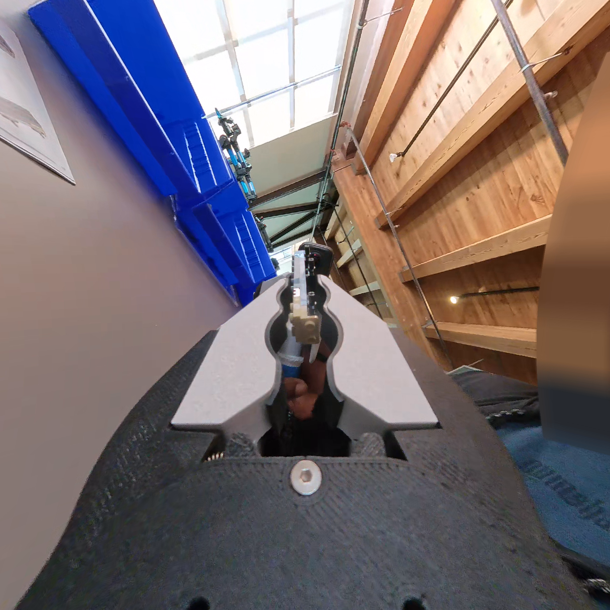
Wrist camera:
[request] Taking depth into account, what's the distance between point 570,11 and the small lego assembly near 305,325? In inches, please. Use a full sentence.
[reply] The straight-line distance between point 570,11 and the small lego assembly near 305,325 is 111.1 in.
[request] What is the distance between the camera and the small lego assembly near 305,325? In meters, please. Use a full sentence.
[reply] The z-distance from the camera to the small lego assembly near 305,325 is 0.119 m.
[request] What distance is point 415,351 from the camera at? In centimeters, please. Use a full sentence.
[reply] The camera sees point 415,351 at a depth of 8.4 cm.
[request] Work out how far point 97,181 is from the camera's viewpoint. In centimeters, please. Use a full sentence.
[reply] The range from the camera to point 97,181 is 22.0 cm.
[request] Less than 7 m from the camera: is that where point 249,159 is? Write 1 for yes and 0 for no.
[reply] 1
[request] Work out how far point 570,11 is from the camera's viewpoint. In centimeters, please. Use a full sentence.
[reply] Point 570,11 is at a depth of 156.2 cm.
